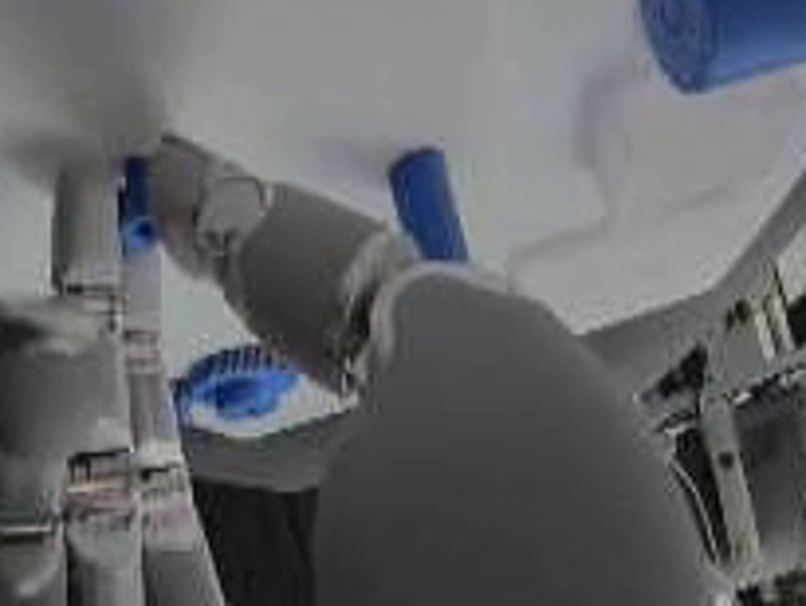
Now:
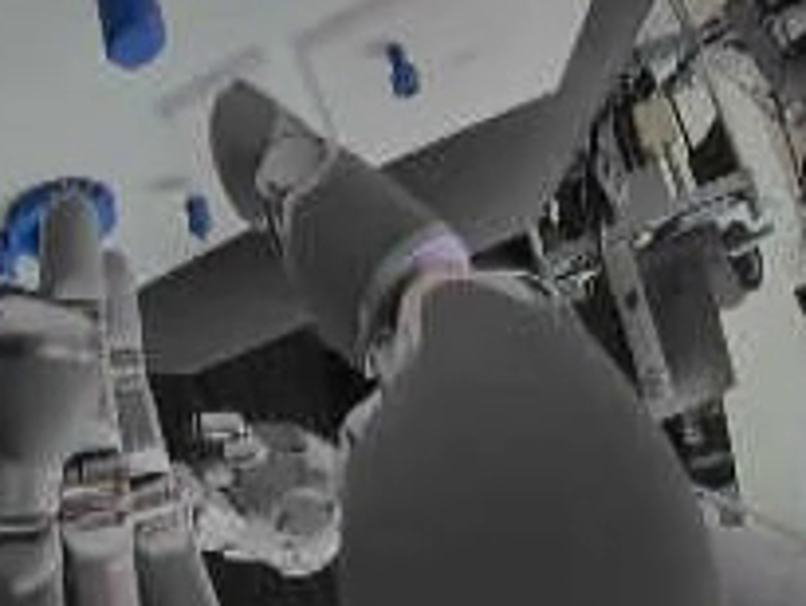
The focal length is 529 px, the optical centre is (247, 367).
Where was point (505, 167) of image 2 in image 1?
[640, 347]
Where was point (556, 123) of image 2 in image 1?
[701, 315]
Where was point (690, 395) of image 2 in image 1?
[778, 564]
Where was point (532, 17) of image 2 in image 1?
[709, 240]
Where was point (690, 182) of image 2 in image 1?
[788, 341]
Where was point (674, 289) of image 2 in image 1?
[769, 450]
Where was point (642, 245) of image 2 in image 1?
[740, 404]
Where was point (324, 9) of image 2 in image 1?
[548, 234]
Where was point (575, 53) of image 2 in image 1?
[739, 262]
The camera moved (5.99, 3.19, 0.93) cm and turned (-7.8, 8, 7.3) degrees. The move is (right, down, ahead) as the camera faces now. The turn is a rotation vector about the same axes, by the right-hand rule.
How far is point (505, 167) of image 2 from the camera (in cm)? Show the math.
Same point in image 1: (640, 347)
Lens distortion: too large to triangulate
Estimated depth ≈ 44.7 cm
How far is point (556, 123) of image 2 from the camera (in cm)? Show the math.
Same point in image 1: (701, 315)
Lens distortion: too large to triangulate
Estimated depth ≈ 38.5 cm
